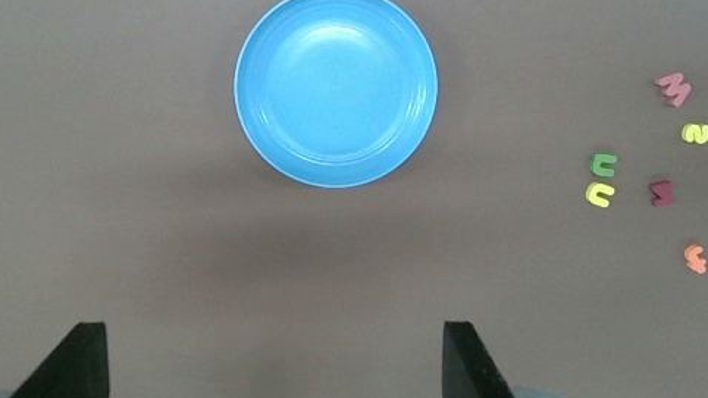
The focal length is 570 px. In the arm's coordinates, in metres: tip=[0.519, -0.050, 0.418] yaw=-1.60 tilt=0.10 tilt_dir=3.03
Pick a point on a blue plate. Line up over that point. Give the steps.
Blue plate: pixel (335, 87)
Going straight down, the gripper lands at: (306, 102)
Error right in the picture ≈ 0.031 m
Error up in the picture ≈ 0.015 m
Picture right, in the arm's axes = (cos(yaw), sin(yaw)) = (cos(-1.60), sin(-1.60)) = (-0.029, -1.000)
Picture up, in the arm's axes = (-sin(yaw), cos(yaw)) = (1.000, -0.029)
Move = error right × picture right + error up × picture up = 0.031 × (-0.029, -1.000) + 0.015 × (1.000, -0.029) = (0.014, -0.031) m
New position = tip + move = (0.519, -0.050) + (0.014, -0.031) = (0.533, -0.081) m
Distance to move = √(0.014² + (-0.031)²) = 0.034 m
Lined up to begin with (within 0.02 m)? 0.034 ≥ 0.02, so no
